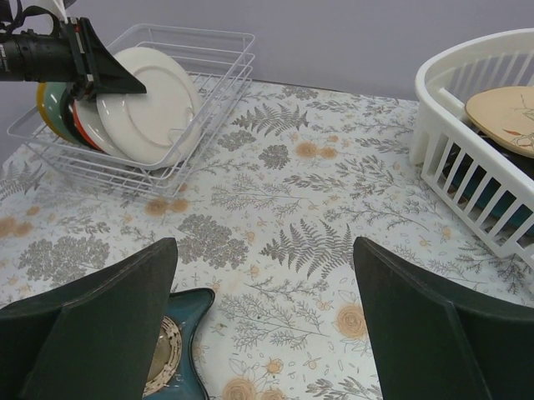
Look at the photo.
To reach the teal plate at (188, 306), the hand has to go left.
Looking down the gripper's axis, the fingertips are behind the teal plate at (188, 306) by 9.4 cm.
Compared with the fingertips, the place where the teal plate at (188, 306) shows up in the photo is lower.
